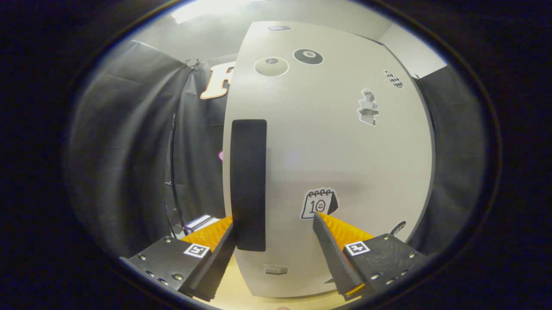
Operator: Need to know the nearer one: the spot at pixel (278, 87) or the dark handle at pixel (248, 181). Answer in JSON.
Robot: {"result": "dark handle at pixel (248, 181)"}
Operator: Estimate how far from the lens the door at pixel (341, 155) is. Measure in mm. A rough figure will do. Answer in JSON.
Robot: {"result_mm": 154}
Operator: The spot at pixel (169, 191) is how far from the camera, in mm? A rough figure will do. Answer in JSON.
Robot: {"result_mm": 607}
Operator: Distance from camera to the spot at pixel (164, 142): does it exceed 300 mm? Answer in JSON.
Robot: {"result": true}
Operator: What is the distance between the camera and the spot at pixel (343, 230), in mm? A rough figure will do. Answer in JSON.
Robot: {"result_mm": 104}
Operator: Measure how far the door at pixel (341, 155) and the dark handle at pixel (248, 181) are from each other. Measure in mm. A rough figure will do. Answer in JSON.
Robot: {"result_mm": 109}
